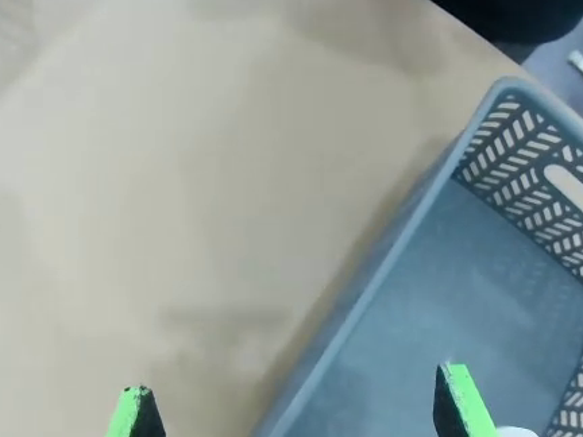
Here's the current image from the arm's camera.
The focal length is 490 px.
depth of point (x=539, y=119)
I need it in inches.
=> Estimated at 10.9 in.
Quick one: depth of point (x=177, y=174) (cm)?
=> About 35.0 cm from the camera.
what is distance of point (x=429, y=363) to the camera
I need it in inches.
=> 13.2 in, roughly.
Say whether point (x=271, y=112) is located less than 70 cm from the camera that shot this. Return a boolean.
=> True
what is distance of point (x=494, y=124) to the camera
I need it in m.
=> 0.304 m, roughly.
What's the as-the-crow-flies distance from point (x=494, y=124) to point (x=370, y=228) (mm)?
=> Around 118 mm, point to point.
